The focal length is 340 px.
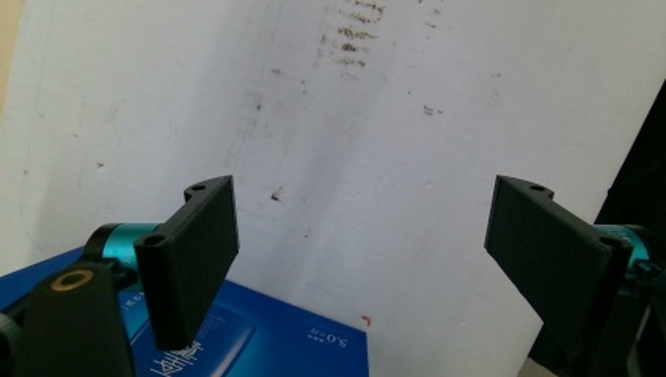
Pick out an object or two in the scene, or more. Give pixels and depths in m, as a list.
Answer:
- box (259, 336): 0.243 m

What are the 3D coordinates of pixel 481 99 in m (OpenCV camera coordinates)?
(0.119, -0.070, 0.270)

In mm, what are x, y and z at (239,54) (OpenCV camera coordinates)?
(-75, -108, 276)

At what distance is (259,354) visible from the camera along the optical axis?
227 millimetres

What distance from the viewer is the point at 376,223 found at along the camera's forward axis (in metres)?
0.29

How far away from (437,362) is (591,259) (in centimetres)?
27.9

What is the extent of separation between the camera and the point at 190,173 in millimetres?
292

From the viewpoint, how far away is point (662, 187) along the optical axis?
286 millimetres

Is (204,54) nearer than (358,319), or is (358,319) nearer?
(204,54)

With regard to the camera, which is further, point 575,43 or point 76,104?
point 76,104

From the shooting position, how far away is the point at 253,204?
0.29 metres

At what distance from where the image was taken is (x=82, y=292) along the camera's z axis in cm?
6.0

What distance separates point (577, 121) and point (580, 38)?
2.48 inches

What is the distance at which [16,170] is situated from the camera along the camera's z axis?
30.1cm

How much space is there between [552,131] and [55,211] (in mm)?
431

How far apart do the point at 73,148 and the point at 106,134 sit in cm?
3.4

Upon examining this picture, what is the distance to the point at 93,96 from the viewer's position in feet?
0.94
